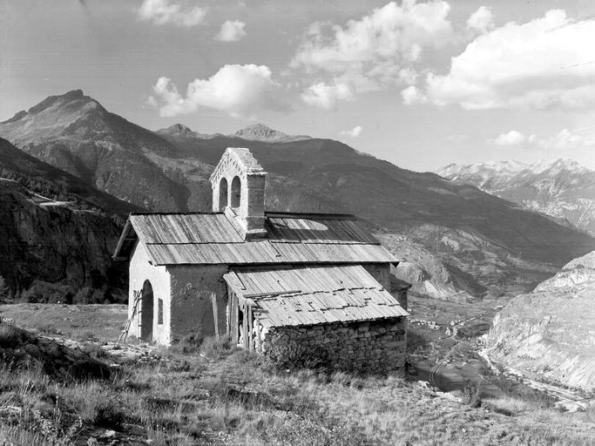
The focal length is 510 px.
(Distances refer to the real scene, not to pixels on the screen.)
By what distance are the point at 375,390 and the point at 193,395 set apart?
519 cm

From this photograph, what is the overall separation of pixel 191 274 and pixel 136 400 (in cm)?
743

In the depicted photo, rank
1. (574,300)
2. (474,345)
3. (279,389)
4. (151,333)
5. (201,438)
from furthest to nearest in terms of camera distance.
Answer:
(474,345)
(574,300)
(151,333)
(279,389)
(201,438)

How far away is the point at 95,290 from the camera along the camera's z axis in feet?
160

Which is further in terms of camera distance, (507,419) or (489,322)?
(489,322)

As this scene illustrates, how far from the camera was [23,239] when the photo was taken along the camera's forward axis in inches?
2102

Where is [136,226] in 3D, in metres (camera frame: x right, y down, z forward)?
(-5.11, 0.10, 16.28)

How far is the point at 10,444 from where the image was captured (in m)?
4.92

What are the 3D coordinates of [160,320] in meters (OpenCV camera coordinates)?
(-4.27, 3.03, 16.03)

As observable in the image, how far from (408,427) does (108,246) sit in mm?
55468

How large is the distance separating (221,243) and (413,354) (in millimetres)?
27165

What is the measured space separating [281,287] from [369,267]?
4.36 m

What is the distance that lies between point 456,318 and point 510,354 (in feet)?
80.9

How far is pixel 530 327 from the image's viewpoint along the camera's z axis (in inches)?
1658

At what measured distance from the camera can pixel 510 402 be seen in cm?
1365

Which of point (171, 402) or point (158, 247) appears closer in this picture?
point (171, 402)

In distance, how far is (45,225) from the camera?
55.5m

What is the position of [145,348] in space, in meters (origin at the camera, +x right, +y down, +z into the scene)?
(-3.95, 3.27, 13.32)

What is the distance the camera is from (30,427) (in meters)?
5.56

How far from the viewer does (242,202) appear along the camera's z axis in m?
17.4

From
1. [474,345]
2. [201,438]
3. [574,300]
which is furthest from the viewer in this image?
[474,345]

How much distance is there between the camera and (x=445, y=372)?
3479cm
